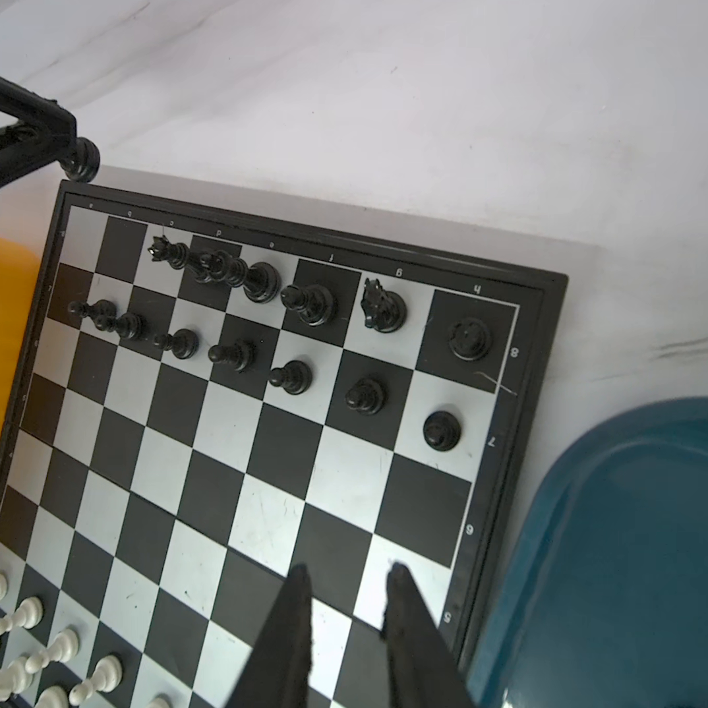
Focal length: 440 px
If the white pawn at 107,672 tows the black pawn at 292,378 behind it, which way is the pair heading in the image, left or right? left
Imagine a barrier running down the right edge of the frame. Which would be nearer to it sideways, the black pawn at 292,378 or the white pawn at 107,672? the black pawn
